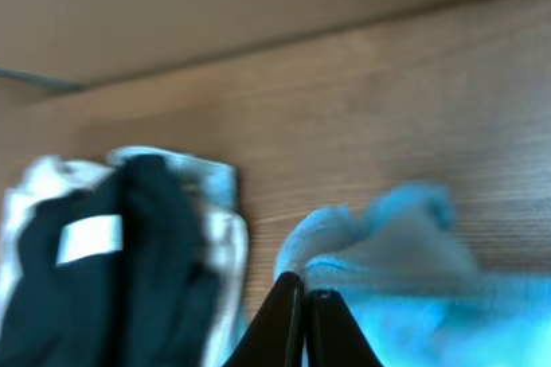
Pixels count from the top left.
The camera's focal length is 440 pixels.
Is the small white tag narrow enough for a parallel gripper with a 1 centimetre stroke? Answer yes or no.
No
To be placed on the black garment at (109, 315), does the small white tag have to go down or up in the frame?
down
